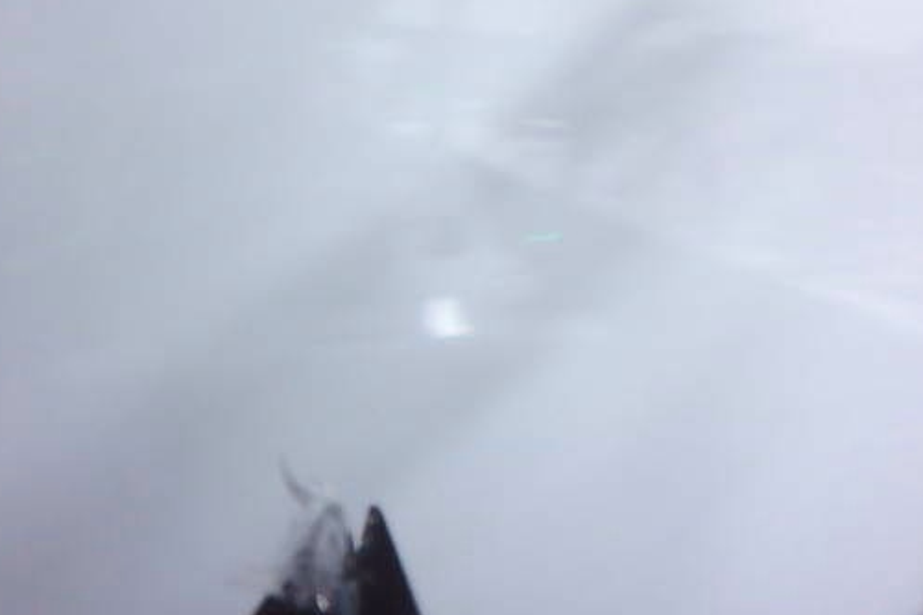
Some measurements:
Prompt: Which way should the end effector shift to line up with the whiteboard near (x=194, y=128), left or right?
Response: left

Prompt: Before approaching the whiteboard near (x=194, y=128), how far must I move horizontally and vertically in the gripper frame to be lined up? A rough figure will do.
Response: 12 centimeters left, then 10 centimeters down

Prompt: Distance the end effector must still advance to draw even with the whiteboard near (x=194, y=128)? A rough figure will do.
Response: 33 centimeters

